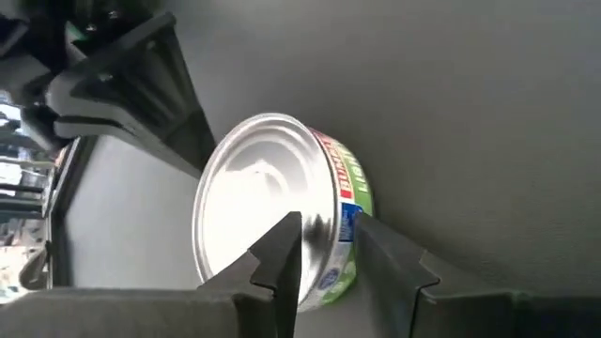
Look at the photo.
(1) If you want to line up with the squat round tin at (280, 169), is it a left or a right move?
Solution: left
